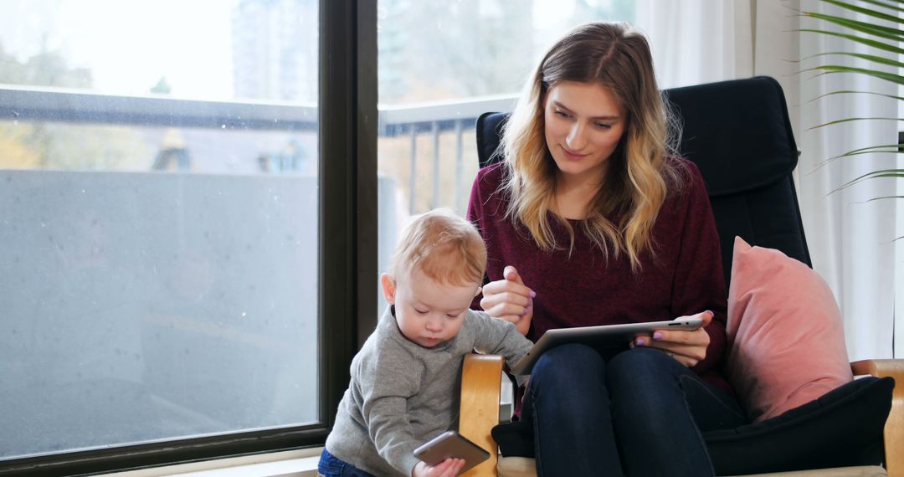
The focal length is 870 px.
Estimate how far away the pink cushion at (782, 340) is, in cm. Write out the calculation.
Edge pixels: (740, 237), (774, 417)
Real span ≈ 31.1 cm
Span in pixels = √((774 − 740)² + (417 − 237)²) = 183 px
Depth = focal length × real span ÷ span in pixels = 870 × 31.1 ÷ 183 = 147.9 cm
